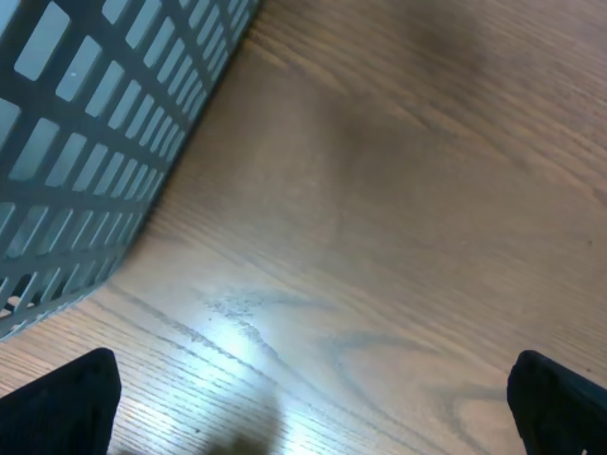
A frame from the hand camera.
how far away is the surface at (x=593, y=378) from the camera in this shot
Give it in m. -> 0.36m.
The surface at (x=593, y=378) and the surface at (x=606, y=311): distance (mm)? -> 62mm.
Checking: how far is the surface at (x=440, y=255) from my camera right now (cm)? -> 37cm.
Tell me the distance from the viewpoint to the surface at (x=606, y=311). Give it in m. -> 0.37m.
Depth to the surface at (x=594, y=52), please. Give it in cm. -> 38cm.
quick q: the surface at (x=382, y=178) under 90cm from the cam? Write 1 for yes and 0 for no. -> 1
